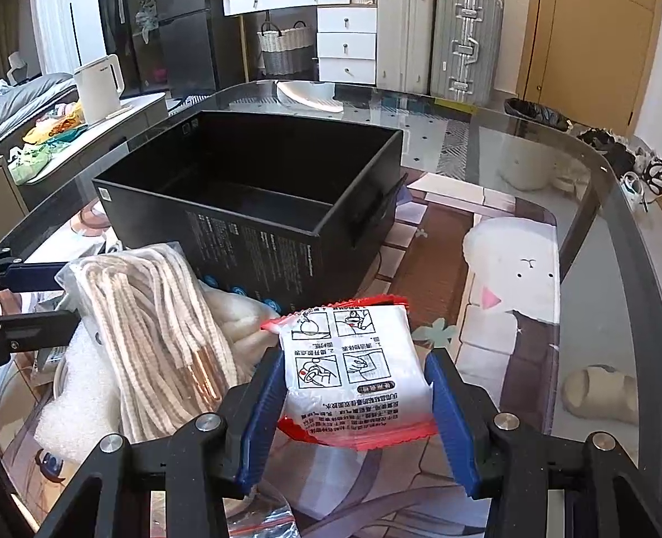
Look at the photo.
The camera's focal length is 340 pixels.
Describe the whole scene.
A gripper with blue pads is positioned around a small red and white packet on a glass-topped table with a cartoon-style print. An open black box sits behind the packet, and a bundle of pale cord in clear plastic lies to the left. The background shows a room with white drawers, a woven basket, a suitcase and shoes on the floor.
How much farther off is the point at column 283, row 0 than the open black box at column 250, row 188?
1.219m
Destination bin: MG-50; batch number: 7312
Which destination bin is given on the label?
The destination bin is MG-50.
In the actual world, the point at column 228, row 255 is how far from the point at column 283, row 0?
2.045m
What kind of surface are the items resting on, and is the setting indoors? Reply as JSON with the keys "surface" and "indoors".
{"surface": "glass-topped table", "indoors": true}
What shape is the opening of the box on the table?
The opening of the box is rectangular.
